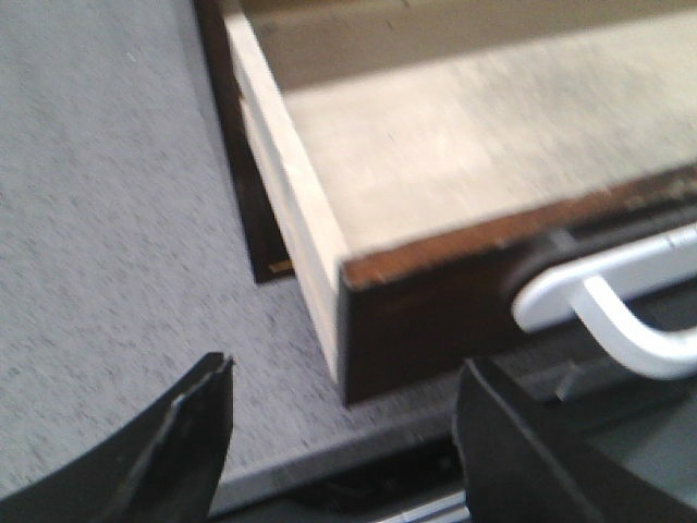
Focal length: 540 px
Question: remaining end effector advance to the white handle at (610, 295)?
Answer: 52 mm

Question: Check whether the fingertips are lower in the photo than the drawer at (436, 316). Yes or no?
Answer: Yes

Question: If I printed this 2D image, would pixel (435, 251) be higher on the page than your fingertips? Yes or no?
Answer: Yes

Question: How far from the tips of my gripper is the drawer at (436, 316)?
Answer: 53 mm

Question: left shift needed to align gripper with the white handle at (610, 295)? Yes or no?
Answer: No

